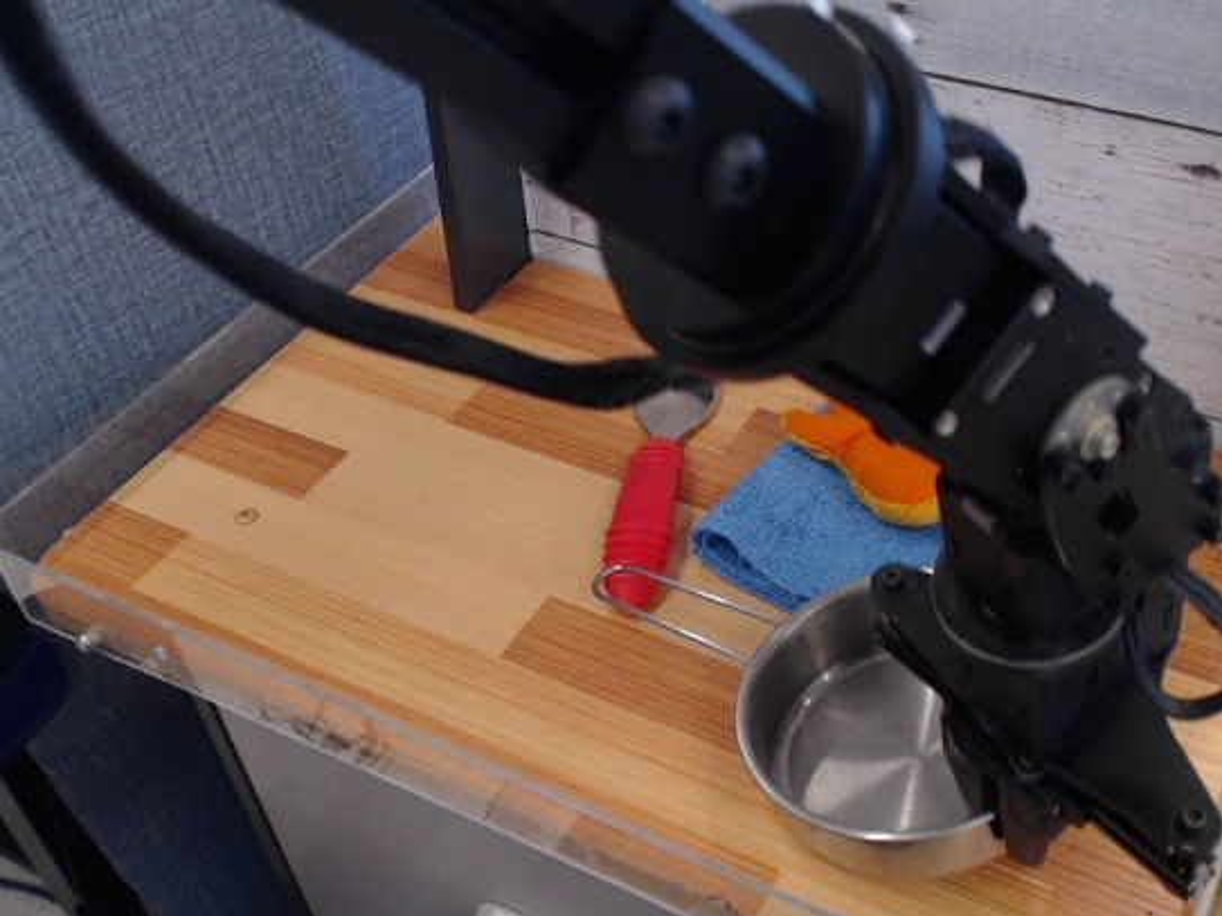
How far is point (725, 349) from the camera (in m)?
0.169
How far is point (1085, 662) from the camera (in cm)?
28.8
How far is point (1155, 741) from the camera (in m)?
0.303
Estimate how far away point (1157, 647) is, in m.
0.312
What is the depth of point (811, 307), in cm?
16.7
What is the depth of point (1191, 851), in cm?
28.9
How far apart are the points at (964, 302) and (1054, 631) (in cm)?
9.6
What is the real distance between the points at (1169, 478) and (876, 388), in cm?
7.0
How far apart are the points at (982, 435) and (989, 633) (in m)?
0.078
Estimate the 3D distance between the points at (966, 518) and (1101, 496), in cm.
3.6
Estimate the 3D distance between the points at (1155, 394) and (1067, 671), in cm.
8.2
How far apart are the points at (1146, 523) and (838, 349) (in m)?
0.086
